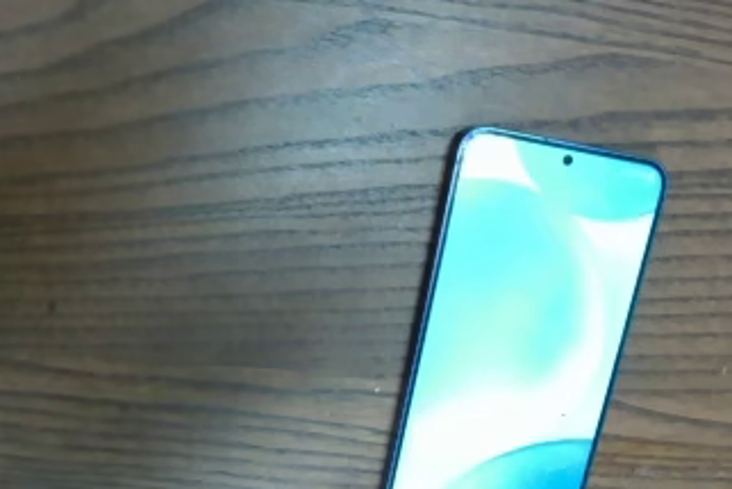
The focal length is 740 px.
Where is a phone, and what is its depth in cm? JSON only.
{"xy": [551, 203], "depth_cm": 24.7}
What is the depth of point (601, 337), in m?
0.261
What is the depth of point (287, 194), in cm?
24.4
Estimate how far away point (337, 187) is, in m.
0.245
